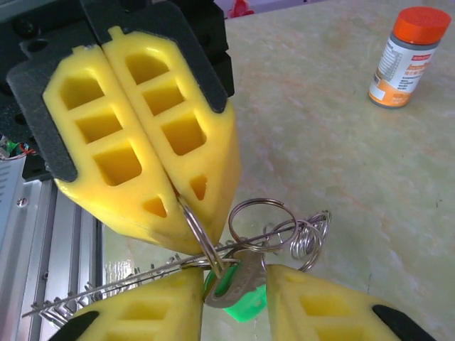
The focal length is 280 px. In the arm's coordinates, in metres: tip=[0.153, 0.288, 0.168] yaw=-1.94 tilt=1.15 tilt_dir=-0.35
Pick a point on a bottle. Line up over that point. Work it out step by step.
Bottle: pixel (421, 26)
Going straight down, the gripper lands at: (235, 284)
Gap right in the image ≈ 0.200 m
Gap up in the image ≈ 0.269 m
Image right, in the arm's axes = (cos(yaw), sin(yaw)) = (cos(-1.94), sin(-1.94)) = (-0.361, -0.933)
Image up, in the arm's axes = (-sin(yaw), cos(yaw)) = (0.933, -0.361)
Move = gap right * image right + gap up * image up = 0.200 * (-0.361, -0.933) + 0.269 * (0.933, -0.361) = (0.179, -0.284) m
New position = tip + move = (0.153, 0.288) + (0.179, -0.284) = (0.332, 0.004) m
Length of the move = sqrt(0.179^2 + (-0.284)^2) = 0.336 m
Lined up before moving (within 0.02 m)? 0.336 >= 0.02, so no
